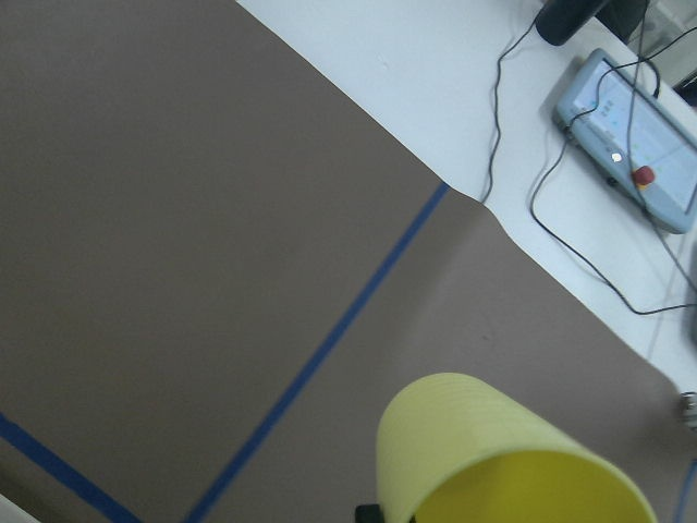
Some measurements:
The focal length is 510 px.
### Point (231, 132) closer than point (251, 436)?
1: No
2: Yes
1: No

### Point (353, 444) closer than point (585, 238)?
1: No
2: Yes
2: Yes

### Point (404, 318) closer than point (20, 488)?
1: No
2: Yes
1: No

